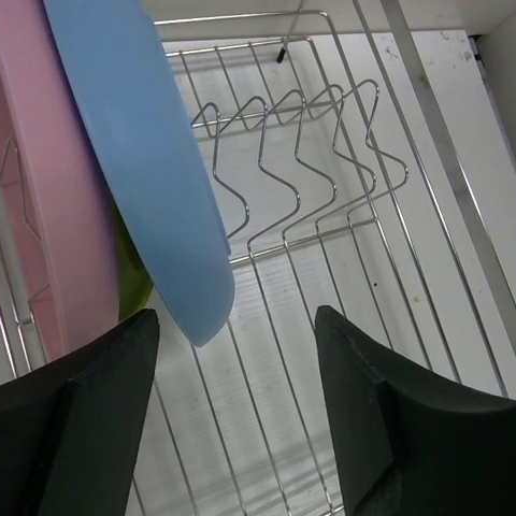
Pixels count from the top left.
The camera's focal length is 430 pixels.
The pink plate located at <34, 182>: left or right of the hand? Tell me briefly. Left, no doubt.
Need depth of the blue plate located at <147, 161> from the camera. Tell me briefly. About 126mm.
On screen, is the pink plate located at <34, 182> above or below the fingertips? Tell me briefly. The pink plate located at <34, 182> appears above the fingertips in the 2D image.
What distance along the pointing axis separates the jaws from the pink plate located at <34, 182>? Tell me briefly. The pink plate located at <34, 182>: 11mm.
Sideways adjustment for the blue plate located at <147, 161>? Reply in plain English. Roughly 25mm to the left for the blue plate located at <147, 161>.
